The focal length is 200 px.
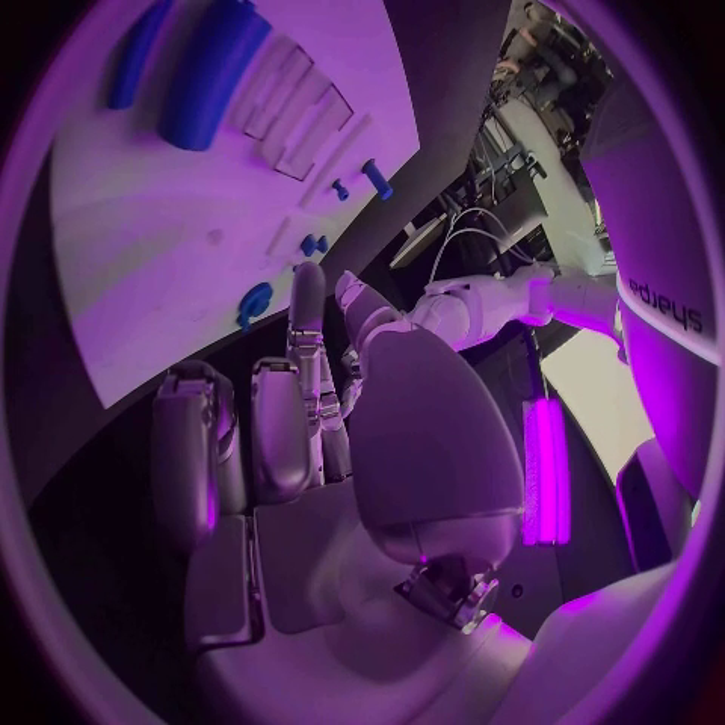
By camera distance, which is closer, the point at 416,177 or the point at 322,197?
the point at 322,197

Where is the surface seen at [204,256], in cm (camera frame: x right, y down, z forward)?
(-14.4, -8.0, 15.0)

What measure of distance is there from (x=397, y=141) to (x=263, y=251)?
0.214 m

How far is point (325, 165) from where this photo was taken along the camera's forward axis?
0.174 meters

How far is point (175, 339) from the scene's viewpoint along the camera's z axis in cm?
19.5

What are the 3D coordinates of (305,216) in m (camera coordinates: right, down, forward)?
(-0.063, -0.144, 0.223)

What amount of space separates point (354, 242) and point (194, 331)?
14.69 inches

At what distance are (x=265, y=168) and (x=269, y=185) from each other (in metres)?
0.019

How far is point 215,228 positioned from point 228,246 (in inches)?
1.25

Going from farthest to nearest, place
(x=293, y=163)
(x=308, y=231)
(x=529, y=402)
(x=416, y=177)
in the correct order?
(x=529, y=402) → (x=416, y=177) → (x=308, y=231) → (x=293, y=163)

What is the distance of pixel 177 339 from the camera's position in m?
0.198

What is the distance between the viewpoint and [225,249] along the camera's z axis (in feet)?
0.552

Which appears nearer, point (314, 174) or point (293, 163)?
point (293, 163)

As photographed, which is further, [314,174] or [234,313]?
[234,313]

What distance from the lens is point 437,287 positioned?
33.6 cm

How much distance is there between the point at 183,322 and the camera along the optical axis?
18.8cm

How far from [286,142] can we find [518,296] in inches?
18.72

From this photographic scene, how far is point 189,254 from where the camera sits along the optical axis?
132 mm

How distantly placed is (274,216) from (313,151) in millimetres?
79

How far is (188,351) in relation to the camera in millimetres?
241

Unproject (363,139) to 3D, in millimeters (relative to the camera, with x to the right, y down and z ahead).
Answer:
(7, -189, 166)

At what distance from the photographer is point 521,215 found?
1.011 metres

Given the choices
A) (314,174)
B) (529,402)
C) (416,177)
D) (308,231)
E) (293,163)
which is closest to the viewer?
(293,163)
